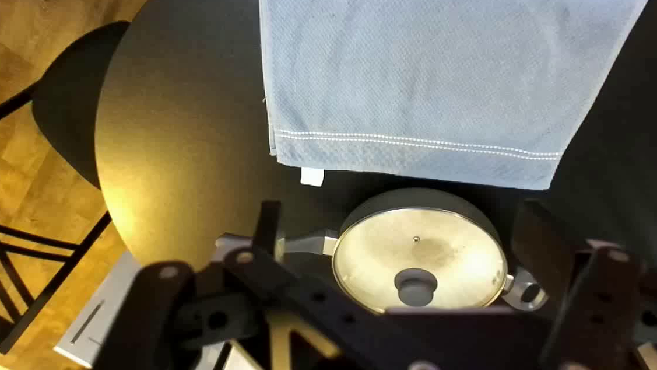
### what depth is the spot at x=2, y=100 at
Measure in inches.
around 68.3 in

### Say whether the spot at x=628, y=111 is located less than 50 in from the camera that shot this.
yes

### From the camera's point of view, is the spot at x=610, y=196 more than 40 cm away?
yes

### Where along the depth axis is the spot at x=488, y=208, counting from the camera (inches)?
around 26.3 in

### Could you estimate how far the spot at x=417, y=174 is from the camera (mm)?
around 648 mm

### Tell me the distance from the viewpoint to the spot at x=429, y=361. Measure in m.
around 0.072 m

